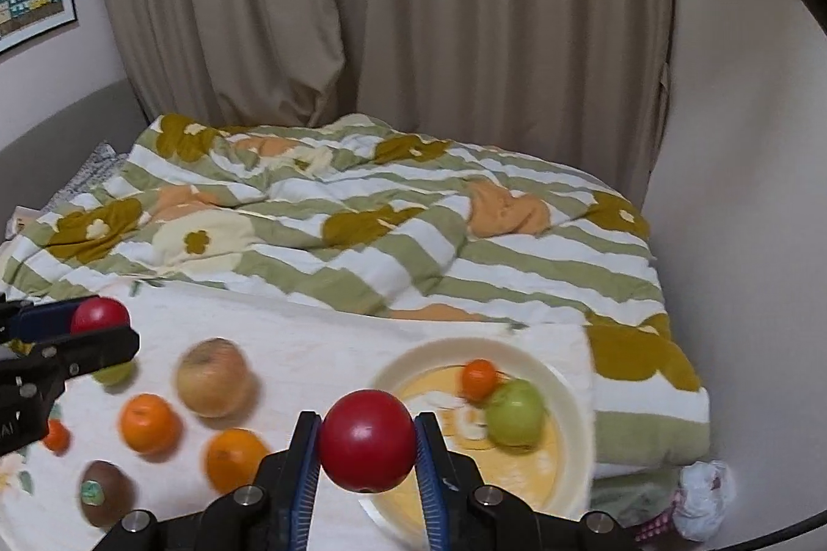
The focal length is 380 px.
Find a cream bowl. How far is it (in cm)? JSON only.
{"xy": [571, 402], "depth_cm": 28.1}
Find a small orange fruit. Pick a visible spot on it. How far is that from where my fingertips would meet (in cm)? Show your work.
Where the fingertips would meet: at (367, 434), depth: about 12.9 cm
Small orange fruit: at (478, 378), depth: about 30.2 cm
Ahead = object depth - fingertip depth = 30.2 - 12.9 = 17.3 cm
Right of the fingertips: about 9.4 cm
Down from the fingertips: about 0.3 cm
Straight-line distance = sqrt(ahead^2 + right^2 + down^2) = sqrt(17.3^2 + 9.4^2 + 0.3^2) = 19.7 cm
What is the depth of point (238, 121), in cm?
128.1
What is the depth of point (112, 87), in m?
1.097
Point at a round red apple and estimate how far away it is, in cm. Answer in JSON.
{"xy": [367, 440], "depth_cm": 10.1}
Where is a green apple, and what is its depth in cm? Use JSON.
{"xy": [515, 415], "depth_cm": 26.4}
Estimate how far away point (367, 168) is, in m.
1.019
